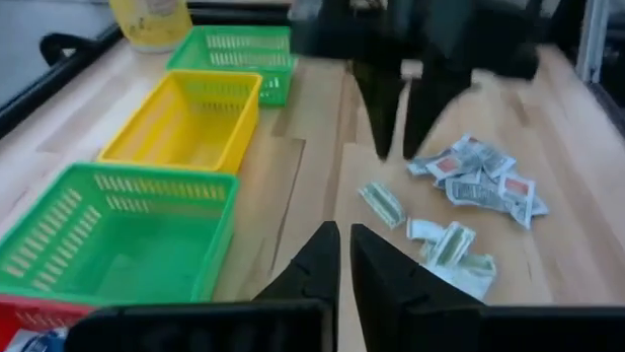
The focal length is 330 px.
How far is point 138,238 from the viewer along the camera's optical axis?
291 mm

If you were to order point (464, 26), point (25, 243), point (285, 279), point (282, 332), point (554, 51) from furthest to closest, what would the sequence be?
point (554, 51), point (25, 243), point (464, 26), point (285, 279), point (282, 332)

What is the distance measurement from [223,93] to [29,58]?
2.821 m

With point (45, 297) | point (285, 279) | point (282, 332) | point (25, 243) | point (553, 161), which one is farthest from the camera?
point (553, 161)

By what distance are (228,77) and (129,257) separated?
0.212 metres

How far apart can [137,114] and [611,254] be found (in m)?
0.448

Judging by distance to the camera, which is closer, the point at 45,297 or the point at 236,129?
the point at 45,297

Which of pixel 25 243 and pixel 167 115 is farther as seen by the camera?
pixel 167 115

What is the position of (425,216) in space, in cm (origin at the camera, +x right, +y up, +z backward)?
(10.5, -3.8, -30.2)

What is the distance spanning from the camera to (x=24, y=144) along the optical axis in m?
0.385

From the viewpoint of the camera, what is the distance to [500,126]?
15.25 inches

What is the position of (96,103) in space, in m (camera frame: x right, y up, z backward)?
(-0.286, 0.095, -0.437)

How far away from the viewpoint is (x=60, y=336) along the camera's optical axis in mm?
190

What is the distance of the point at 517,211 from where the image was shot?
0.295 m

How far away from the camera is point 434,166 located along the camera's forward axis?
33.3 cm

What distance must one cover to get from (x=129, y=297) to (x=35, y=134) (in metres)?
0.277

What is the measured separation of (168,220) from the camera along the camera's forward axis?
0.990 ft

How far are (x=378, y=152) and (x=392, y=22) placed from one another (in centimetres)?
9.8

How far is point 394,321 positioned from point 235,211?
0.265 m

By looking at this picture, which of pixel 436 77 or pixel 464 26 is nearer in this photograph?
pixel 464 26

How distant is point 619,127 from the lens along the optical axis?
1.248 feet

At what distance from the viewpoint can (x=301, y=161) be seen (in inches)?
14.03

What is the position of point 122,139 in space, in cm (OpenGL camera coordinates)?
(-17.7, 3.4, -30.6)
